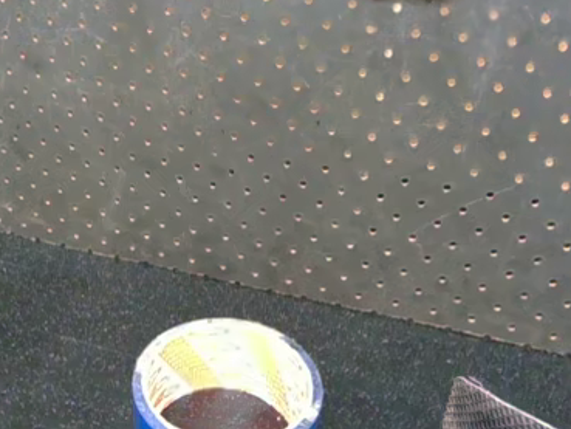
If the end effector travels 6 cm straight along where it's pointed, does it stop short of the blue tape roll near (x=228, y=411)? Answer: yes
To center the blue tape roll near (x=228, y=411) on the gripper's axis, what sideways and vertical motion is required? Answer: right 0.5 cm; down 15.5 cm
